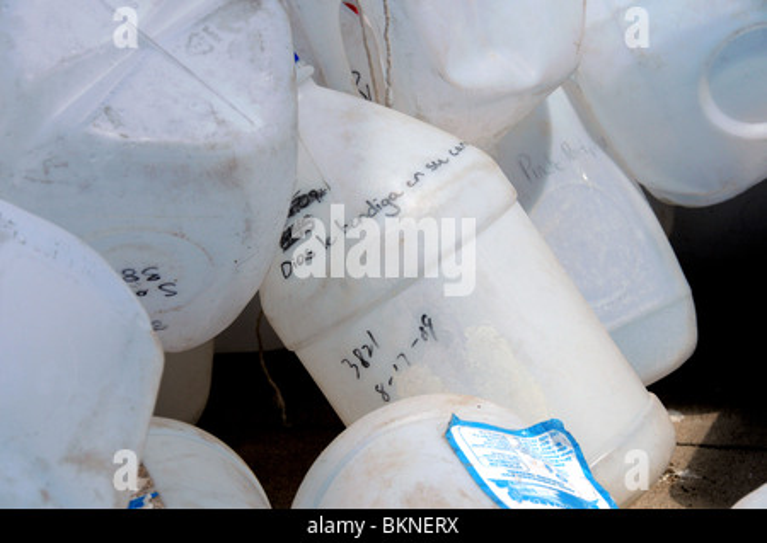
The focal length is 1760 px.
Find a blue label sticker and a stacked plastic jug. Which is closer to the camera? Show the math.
Blue label sticker: pixel (527, 465), depth: about 82.6 cm
Stacked plastic jug: pixel (442, 288), depth: about 96.1 cm
Depths: 82.6 < 96.1
Closer to the camera: blue label sticker
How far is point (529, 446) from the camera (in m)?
0.849
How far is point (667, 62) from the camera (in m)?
1.085
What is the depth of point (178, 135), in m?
0.834
